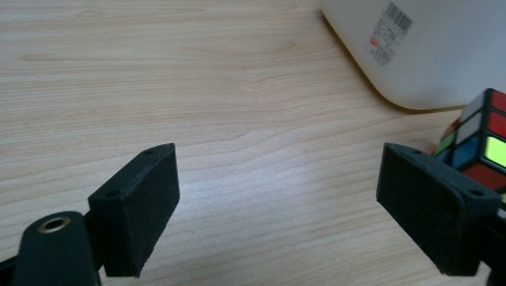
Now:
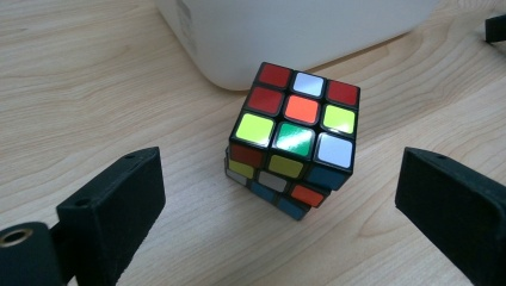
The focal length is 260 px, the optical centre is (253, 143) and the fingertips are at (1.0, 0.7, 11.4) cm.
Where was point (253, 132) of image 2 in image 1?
[500, 156]
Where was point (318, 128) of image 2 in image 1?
out of view
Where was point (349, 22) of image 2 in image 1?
out of view
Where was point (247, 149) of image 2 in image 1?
[492, 172]
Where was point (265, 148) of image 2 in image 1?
out of view
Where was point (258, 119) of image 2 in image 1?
[502, 144]
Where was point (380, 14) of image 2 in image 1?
out of view
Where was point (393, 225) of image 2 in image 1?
out of view
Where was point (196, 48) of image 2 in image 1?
[390, 59]
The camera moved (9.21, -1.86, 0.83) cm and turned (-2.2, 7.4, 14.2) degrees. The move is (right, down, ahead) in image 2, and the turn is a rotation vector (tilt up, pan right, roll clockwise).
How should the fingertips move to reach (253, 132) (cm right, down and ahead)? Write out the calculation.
Match in image 1: (500, 156)
Lens distortion: small
Corrected for the turn = (500, 156) rotated by (2.2, -7.4, -14.2) degrees = (439, 94)
Disparity in x = 439 − 253 = 186 px
Pixels from centre = 439 − 253 = 186 px
Depth = (focal length × move right − pixels from centre × move ahead) / disparity = (260 × 9.21 − 186 × 0.83) / 186 = (2394.6 − 154.38) / 186 = 2240.22 / 186 = 12.0 cm
Right of the camera = (x − centre x) × depth / focal length = (253 − 253) × 12.0 / 260 = 0.0 cm
Down from the camera = (y − centre y) × depth / focal length = (132 − 143) × 12.0 / 260 = -0.5 cm
From the fingertips = (right, down, depth) − fingertips = (0.0, -0.5, 12.0) − (1.0, 0.7, 11.4) = (-1.0, -1.2, 0.6) cm
Would the fingertips close on that exact spot? maybe
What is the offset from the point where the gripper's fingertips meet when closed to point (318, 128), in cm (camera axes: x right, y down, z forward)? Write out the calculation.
Match in image 1: out of view, so can't triangulate
Depth ≈ 12.2 cm
Right of the camera = (x − centre x) × depth / focal length = (318 − 253) × 12.2 / 260 = 3.0 cm
Down from the camera = (y − centre y) × depth / focal length = (128 − 143) × 12.2 / 260 = -0.7 cm
From the fingertips = (right, down, depth) − fingertips = (3.0, -0.7, 12.2) − (1.0, 0.7, 11.4) = (2.0, -1.4, 0.8) cm
Would the fingertips close on that exact spot? maybe
